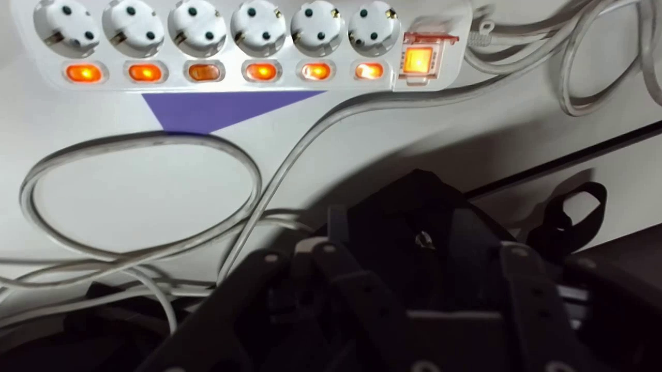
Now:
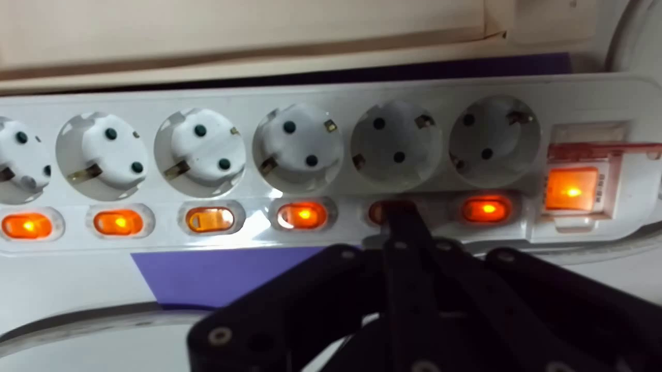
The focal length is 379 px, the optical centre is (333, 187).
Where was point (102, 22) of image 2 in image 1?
out of view
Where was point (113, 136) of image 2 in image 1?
[132, 12]
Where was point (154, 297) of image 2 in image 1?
[161, 127]
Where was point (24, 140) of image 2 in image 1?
[68, 12]
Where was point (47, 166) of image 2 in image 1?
[87, 32]
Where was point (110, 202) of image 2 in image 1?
[139, 59]
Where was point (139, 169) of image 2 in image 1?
[152, 37]
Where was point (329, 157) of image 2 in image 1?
[277, 34]
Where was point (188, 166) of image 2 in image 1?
[185, 36]
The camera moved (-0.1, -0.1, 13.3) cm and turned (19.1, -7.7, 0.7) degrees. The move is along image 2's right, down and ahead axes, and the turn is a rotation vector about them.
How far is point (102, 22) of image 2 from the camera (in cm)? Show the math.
Same point in image 1: out of view, so can't triangulate
Depth ≈ 18.2 cm
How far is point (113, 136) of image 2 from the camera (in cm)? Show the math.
Same point in image 1: (132, 12)
Lens distortion: small
Corrected for the turn = (132, 12) rotated by (-19.1, 7.7, -0.7) degrees = (206, 157)
Parallax in x = 206 − 113 = 93 px
Pixels from centre = 206 − 333 = -127 px
Depth = (focal length × move right − pixels from centre × move ahead) / parallax = (379 × (-0.1) − (-127) × 13.3) / 93 = (-37.9 − (-1689.1)) / 93 = 1651.2 / 93 = 17.8 cm
